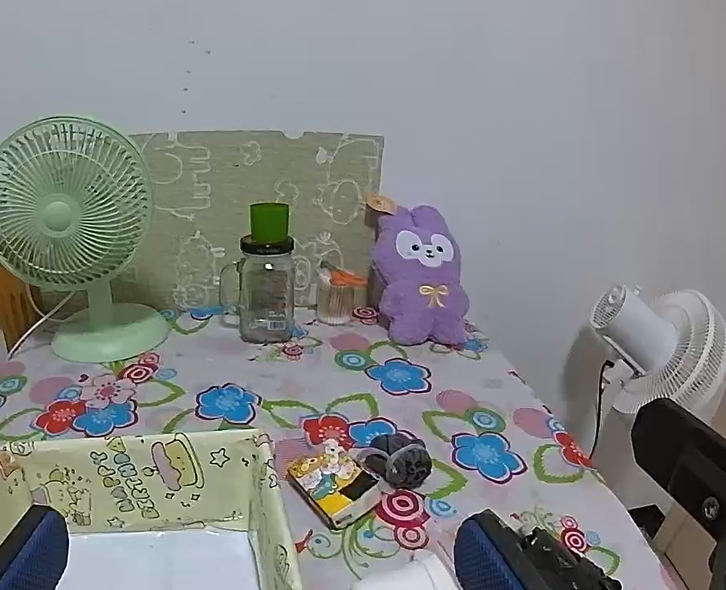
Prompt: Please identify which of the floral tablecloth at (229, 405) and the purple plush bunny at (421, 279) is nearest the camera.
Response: the floral tablecloth

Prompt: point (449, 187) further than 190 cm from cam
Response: no

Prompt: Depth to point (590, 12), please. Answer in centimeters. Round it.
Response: about 76 cm

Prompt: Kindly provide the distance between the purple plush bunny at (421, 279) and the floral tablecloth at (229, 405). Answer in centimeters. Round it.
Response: about 33 cm

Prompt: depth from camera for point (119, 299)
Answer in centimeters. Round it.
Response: about 75 cm

